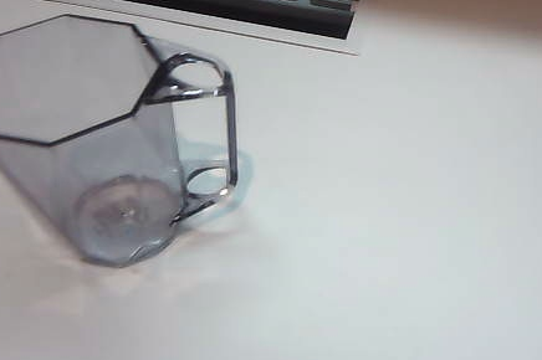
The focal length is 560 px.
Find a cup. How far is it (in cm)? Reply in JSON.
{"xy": [97, 142], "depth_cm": 21.8}
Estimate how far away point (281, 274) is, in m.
0.290
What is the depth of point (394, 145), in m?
0.351
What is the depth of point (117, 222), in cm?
26.3
